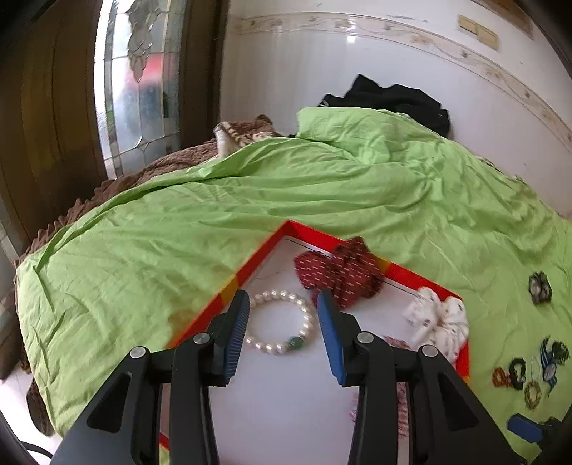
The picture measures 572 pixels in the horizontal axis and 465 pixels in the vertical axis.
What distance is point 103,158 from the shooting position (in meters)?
0.531

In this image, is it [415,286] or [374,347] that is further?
[415,286]

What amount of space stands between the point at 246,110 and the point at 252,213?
0.867 meters

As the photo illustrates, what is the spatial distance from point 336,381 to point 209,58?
112.0 centimetres

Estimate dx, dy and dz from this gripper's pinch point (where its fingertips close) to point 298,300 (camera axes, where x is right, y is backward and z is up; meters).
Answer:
(0.014, -0.075, -0.025)

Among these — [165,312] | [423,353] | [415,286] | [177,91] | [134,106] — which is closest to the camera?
[423,353]

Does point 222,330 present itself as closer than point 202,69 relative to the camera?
Yes

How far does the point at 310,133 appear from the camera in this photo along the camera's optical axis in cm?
54.6

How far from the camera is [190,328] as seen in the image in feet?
0.487

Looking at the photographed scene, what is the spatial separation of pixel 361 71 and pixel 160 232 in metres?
0.831

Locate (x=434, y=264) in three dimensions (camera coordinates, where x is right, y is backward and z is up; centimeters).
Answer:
(24.6, -29.9, -4.2)

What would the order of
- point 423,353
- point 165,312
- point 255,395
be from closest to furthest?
point 423,353 < point 255,395 < point 165,312

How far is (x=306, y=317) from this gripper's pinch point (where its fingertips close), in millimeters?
77

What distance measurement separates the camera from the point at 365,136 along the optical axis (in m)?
0.481

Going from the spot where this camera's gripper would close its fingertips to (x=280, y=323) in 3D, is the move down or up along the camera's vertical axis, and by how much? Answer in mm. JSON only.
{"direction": "down", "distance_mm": 42}

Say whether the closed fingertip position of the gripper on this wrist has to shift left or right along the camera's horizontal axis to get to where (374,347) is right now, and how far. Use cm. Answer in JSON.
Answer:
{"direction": "right", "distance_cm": 3.3}

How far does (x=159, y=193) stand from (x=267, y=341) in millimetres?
272

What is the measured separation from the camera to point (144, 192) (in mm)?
302

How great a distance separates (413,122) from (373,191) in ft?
0.932

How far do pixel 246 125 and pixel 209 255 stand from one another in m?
0.518

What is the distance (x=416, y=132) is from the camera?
449 mm

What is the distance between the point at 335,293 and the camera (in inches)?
8.06

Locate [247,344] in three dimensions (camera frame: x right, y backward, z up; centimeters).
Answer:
(-3.2, -16.9, -8.9)

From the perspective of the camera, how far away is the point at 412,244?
0.330 meters

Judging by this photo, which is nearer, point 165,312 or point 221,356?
point 221,356

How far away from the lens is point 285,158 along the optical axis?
44.6 cm

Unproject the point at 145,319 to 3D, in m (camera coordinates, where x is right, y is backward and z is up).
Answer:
(-0.125, -0.160, -0.072)
